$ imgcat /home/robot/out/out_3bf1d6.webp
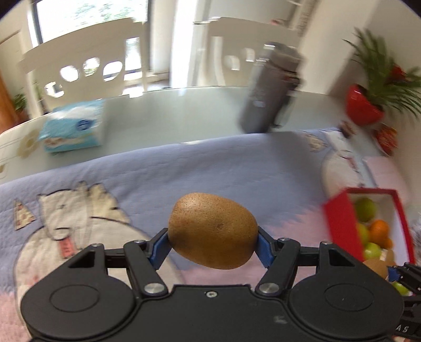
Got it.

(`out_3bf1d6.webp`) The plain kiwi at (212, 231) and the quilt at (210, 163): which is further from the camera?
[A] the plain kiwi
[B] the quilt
[B]
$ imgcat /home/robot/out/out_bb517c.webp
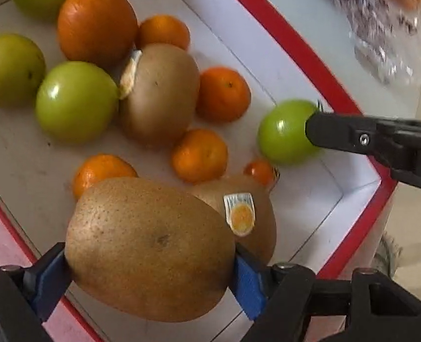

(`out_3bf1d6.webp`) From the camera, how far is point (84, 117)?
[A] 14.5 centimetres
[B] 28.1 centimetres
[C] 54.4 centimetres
[B]
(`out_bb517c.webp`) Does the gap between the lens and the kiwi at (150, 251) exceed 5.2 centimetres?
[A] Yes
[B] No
[A]
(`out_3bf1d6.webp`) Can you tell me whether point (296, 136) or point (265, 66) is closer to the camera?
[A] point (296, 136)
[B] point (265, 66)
[B]
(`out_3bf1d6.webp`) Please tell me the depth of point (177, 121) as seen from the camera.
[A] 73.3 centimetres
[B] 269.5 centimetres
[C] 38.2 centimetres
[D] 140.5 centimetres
[C]
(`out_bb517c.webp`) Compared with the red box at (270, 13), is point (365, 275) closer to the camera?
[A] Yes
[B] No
[A]
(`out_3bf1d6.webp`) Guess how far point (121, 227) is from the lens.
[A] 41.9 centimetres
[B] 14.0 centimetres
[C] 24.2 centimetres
[C]
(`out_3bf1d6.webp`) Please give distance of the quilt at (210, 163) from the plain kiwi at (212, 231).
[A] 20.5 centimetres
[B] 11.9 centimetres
[A]
